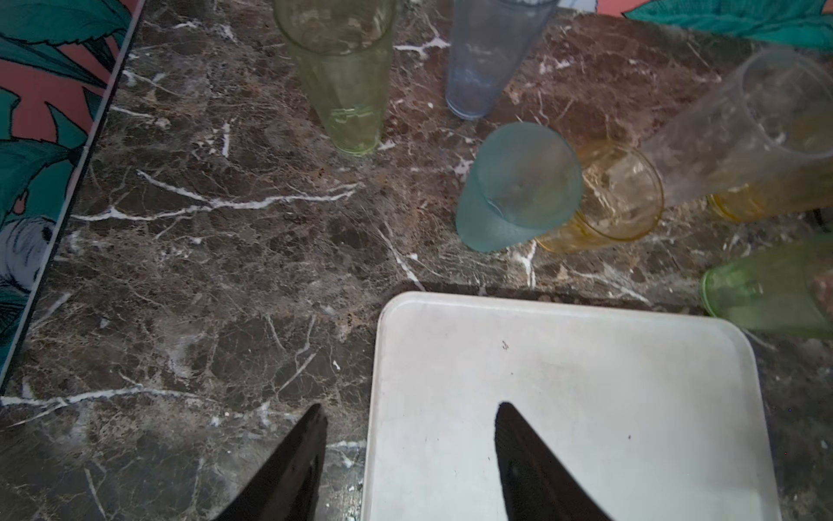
What lateral offset do the fingertips have to make up to be aligned with the tall green tumbler @ (345, 85), in m? Just the number. Count right as positive. Answer: -0.045
Can you tell me the distance from the gripper's fingers to the pale blue tumbler @ (525, 185), in m? Just the number. Answer: 0.172
distance camera the tall green tumbler @ (345, 85)
Answer in m. Just the number. Answer: 0.223
In this camera frame, is the tall green tumbler @ (345, 85) above or below where the gripper is pointing, i.e. should it move up or down? Answer: up
